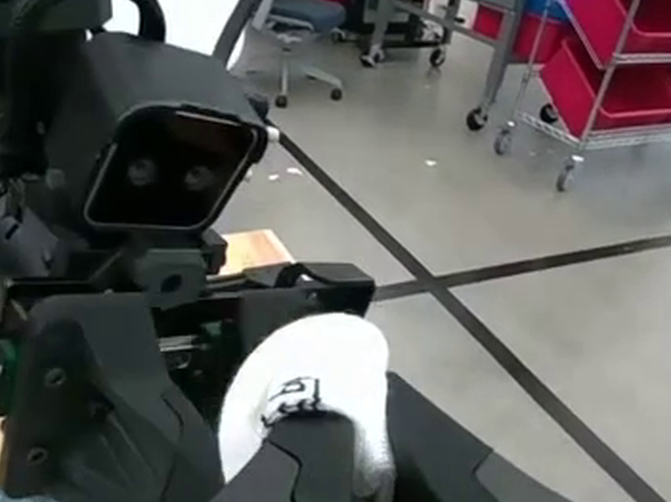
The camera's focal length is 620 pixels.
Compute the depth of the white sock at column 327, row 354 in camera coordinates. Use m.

0.10

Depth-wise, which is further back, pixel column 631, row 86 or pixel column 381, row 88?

pixel column 381, row 88

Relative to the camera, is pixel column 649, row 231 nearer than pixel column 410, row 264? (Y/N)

N

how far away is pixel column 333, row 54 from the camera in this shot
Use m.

4.45

